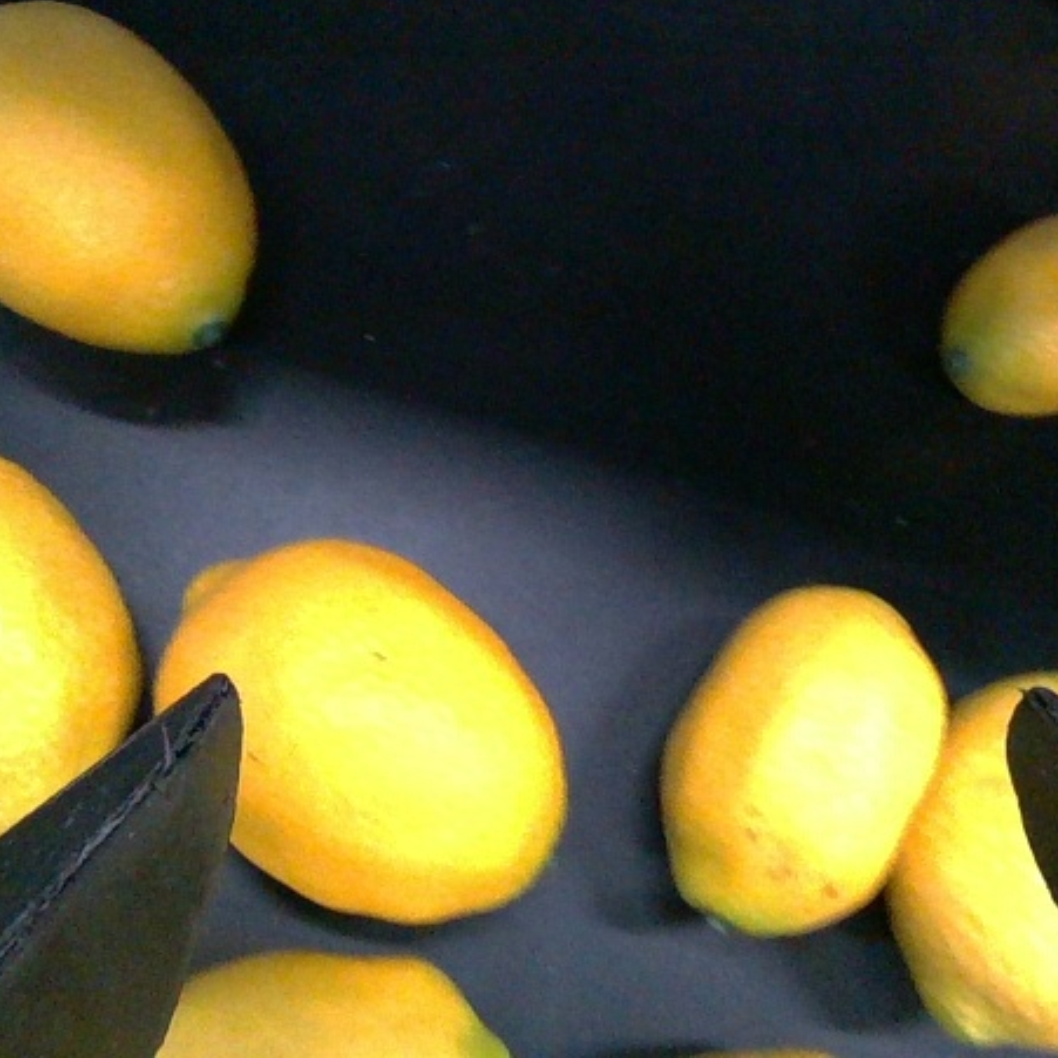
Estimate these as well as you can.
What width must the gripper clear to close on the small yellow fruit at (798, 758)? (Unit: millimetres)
51 millimetres
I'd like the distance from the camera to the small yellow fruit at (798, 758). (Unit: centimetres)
19.0 centimetres
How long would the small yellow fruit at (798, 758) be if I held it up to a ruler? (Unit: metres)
0.078 metres
